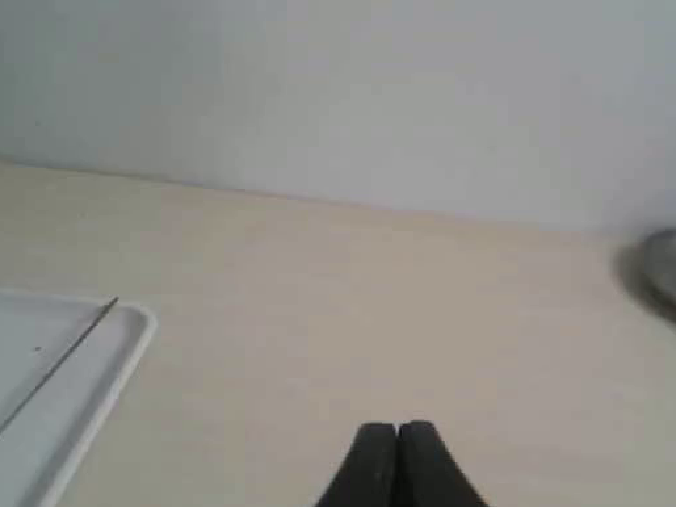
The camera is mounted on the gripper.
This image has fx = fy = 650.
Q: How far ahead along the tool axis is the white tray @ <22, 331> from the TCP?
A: Looking down the gripper's axis, the fingertips are behind the white tray @ <22, 331> by 29.6 cm.
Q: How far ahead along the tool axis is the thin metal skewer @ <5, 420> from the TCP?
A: Looking down the gripper's axis, the fingertips are behind the thin metal skewer @ <5, 420> by 21.8 cm.
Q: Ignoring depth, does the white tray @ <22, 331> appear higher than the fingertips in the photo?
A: Yep.
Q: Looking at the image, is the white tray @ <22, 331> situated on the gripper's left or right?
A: Horizontally, the white tray @ <22, 331> is offset from the gripper to the left.
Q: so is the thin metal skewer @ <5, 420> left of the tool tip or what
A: Yep
